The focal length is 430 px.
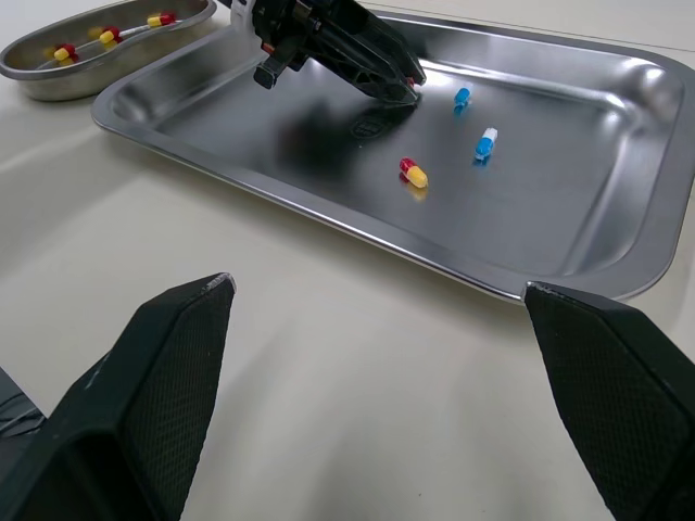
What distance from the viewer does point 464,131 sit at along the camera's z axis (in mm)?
246

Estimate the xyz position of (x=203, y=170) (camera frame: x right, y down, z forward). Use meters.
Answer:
(-0.071, -0.045, 0.206)

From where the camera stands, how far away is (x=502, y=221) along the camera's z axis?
0.631 ft

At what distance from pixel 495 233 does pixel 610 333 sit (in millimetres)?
121

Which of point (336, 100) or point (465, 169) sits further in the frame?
point (336, 100)

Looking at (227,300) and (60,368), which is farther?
(60,368)

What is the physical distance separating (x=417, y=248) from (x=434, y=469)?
7.4 cm

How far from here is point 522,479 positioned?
0.389ft

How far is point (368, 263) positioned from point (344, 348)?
42 millimetres

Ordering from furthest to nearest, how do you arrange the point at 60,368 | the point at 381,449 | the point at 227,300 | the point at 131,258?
the point at 131,258
the point at 60,368
the point at 381,449
the point at 227,300

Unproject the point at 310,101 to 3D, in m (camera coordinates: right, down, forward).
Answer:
(-0.026, -0.110, 0.286)

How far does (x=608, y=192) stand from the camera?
0.200 meters

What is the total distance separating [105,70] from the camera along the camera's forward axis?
31.4 centimetres

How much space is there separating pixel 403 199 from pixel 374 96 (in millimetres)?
99

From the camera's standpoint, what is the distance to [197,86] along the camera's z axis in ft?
0.998

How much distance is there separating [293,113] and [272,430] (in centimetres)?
20.7

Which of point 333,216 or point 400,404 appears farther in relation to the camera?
point 333,216

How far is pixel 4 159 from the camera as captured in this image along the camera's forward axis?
0.266 m

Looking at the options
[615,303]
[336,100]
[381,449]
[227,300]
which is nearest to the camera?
[615,303]

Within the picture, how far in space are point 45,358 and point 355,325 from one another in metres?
0.121

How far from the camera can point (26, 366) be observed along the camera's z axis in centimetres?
16.0

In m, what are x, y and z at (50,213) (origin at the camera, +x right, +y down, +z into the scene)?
(-0.159, -0.027, 0.223)

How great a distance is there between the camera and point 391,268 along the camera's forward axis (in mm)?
177
